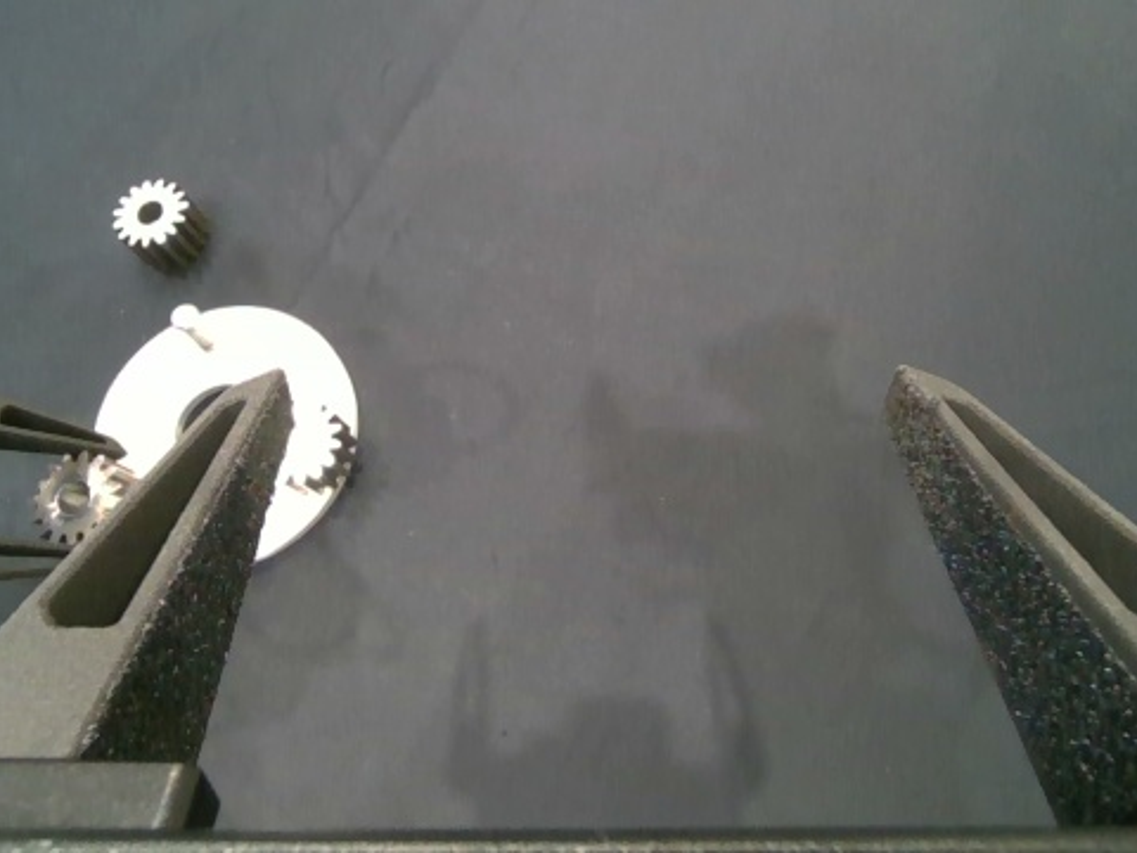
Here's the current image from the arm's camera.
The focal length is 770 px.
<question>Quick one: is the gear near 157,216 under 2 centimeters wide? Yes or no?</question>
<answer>No</answer>
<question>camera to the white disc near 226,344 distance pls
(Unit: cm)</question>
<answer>Looks like 40.6 centimeters.</answer>
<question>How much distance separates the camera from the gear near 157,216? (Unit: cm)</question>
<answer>I'd estimate 43.2 centimeters.</answer>
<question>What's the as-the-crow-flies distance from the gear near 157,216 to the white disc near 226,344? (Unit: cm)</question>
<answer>That's roughly 9.3 centimeters.</answer>
